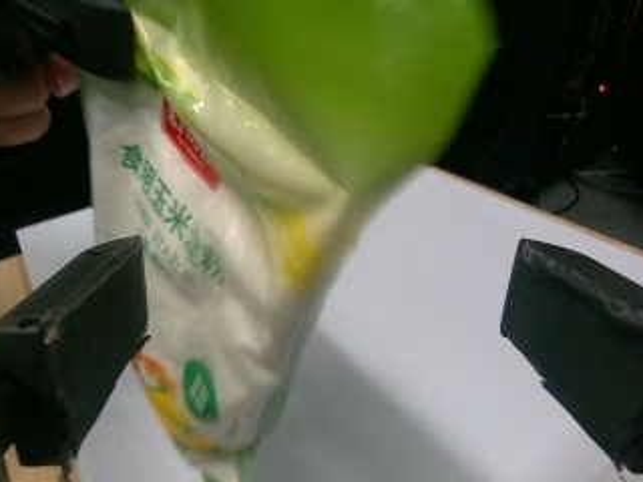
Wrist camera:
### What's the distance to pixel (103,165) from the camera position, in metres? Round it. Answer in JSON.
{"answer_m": 0.16}

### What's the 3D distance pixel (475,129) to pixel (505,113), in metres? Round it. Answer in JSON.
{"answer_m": 0.11}

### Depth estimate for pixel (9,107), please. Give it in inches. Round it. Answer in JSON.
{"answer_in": 7}

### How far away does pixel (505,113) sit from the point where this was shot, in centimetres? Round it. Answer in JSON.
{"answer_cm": 154}

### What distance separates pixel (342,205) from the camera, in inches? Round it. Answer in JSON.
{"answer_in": 5}

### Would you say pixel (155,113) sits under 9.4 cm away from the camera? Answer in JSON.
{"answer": false}

